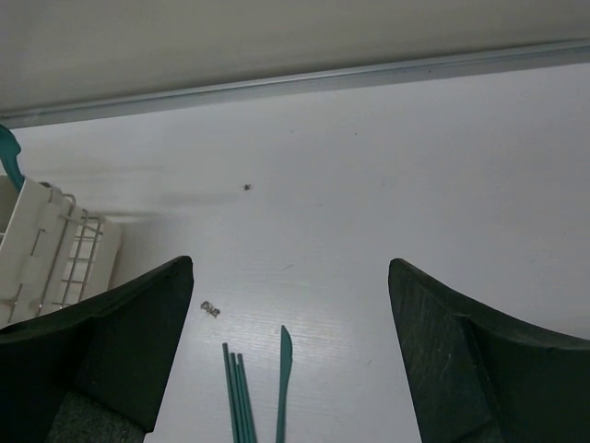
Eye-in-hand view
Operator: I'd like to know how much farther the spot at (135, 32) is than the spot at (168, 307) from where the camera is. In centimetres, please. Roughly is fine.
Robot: 39 cm
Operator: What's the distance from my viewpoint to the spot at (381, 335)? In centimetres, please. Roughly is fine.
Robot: 39 cm
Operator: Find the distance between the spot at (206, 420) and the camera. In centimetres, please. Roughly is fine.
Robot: 41 cm
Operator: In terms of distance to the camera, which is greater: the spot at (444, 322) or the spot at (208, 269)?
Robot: the spot at (208, 269)
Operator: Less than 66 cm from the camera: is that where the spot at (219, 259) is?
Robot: yes
